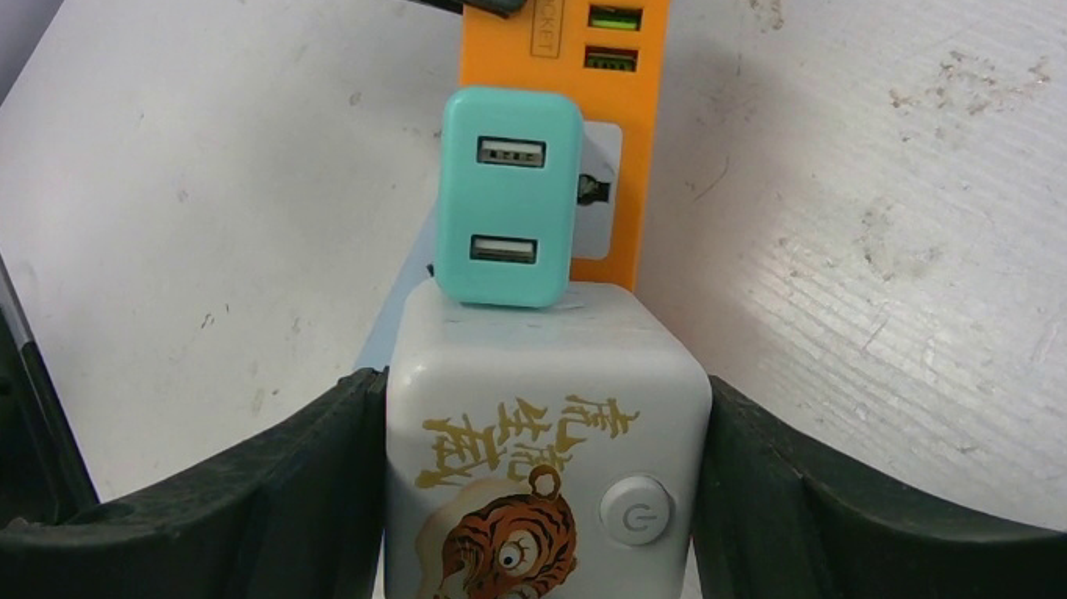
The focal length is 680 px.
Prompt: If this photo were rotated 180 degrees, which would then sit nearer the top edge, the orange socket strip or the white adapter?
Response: The white adapter

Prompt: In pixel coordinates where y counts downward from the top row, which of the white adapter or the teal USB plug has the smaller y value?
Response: The teal USB plug

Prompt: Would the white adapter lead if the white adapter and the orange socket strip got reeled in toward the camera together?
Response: Yes

